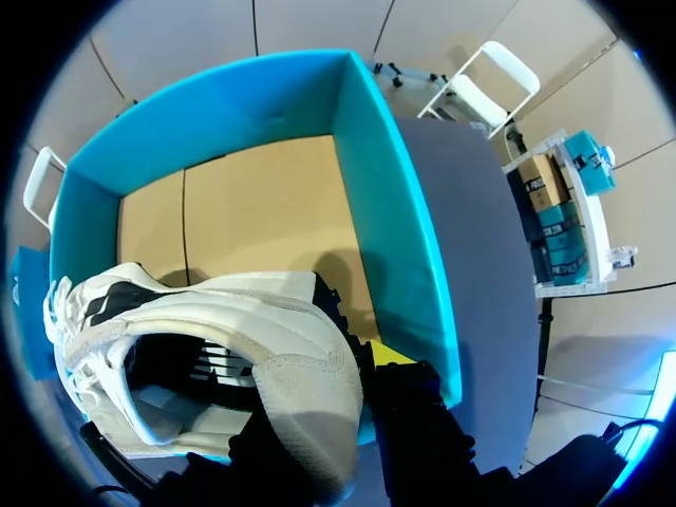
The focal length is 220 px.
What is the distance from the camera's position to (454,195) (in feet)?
0.97

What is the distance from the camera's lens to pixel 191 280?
21.1 cm

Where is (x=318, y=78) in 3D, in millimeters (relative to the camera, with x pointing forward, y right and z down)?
(162, -34, -177)

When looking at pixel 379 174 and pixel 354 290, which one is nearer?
pixel 379 174

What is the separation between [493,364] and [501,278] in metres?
0.14

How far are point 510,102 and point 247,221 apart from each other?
2.44 m

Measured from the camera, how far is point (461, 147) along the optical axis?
31.7 cm

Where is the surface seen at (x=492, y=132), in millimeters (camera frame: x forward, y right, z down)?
(1014, 871, -793)

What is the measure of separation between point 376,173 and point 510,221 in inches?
11.92

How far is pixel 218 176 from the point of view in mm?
230

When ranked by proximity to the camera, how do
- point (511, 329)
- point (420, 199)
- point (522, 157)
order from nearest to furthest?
point (420, 199), point (511, 329), point (522, 157)

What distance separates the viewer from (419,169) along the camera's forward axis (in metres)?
0.29

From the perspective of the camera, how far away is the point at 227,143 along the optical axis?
0.21m

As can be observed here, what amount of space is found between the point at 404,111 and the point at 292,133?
1432 millimetres

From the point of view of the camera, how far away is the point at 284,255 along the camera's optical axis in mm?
236

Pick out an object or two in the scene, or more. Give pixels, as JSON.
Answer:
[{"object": "white shoe", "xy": [212, 318]}]

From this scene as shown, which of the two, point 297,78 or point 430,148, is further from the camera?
point 430,148

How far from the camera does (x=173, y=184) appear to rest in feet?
0.70
